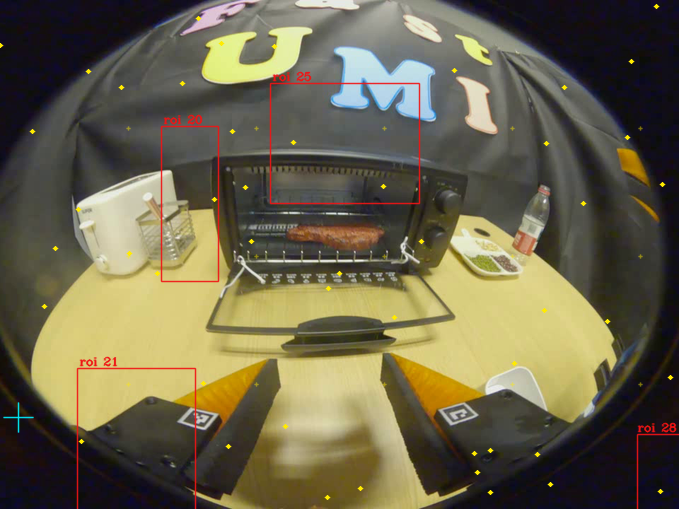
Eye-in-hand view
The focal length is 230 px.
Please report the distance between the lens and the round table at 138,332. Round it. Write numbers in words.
Eight inches.
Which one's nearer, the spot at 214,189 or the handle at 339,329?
The handle at 339,329.
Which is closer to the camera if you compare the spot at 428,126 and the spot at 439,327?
The spot at 439,327.
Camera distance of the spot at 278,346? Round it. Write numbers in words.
Nine inches.
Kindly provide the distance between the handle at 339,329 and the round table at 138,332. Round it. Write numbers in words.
Eleven inches.
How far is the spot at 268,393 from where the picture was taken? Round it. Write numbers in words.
Four inches.
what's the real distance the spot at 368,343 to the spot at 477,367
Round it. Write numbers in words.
Six inches.
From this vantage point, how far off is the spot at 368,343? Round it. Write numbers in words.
Nine inches.
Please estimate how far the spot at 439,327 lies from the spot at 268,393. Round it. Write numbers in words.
Ten inches.
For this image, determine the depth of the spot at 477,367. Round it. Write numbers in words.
Eight inches.
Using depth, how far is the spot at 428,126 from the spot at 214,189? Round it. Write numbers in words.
Twenty-seven inches.
